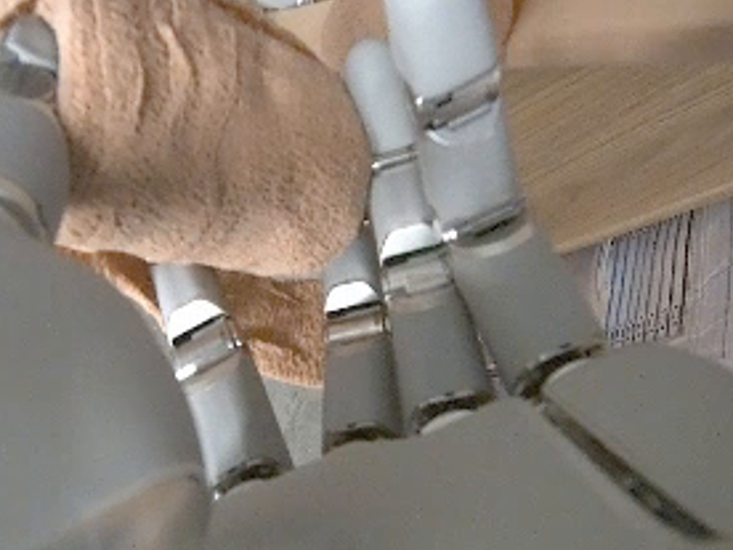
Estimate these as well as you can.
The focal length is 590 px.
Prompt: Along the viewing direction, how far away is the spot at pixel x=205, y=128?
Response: ~9.7 cm

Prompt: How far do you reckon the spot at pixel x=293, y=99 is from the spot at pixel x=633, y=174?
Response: ~62.9 cm

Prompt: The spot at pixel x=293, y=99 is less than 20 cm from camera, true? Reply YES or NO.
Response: YES

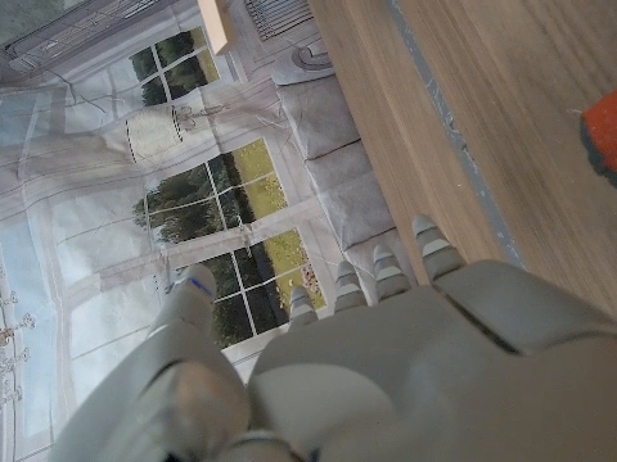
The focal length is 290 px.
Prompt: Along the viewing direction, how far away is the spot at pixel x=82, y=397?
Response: ~43.7 cm

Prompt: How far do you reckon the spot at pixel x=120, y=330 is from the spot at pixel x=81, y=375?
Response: ~8.4 cm

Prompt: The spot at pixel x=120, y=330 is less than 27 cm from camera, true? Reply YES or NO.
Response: NO

